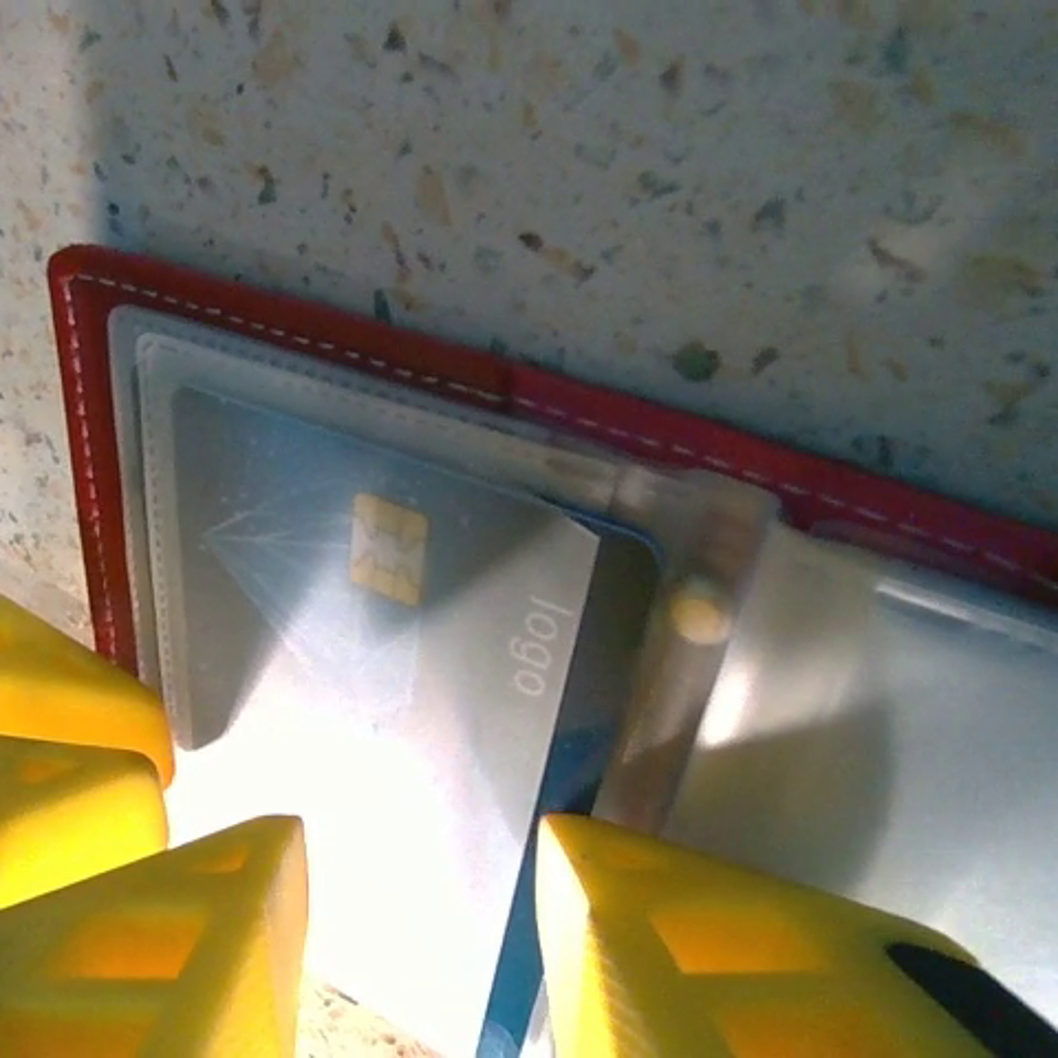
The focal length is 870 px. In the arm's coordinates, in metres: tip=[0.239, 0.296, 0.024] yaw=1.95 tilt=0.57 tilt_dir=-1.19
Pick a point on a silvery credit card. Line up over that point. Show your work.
Silvery credit card: pixel (406, 640)
Spot straight below the gripper: (459, 812)
Gap right in the image ~ -0.006 m
Gap up in the image ~ 0.022 m
Image right, in the arm's axes = (cos(yaw), sin(yaw)) = (cos(1.95), sin(1.95)) = (-0.370, 0.929)
Image up, in the arm's axes = (-sin(yaw), cos(yaw)) = (-0.929, -0.370)
Move = gap right * image right + gap up * image up = -0.006 * (-0.370, 0.929) + 0.022 * (-0.929, -0.370) = (-0.018, -0.014) m
New position = tip + move = (0.239, 0.296) + (-0.018, -0.014) = (0.221, 0.282) m
Length of the move = sqrt((-0.018)**2 + (-0.014)**2) = 0.023 m
Lined up to begin with (within 0.02 m)? 0.023 >= 0.02, so no
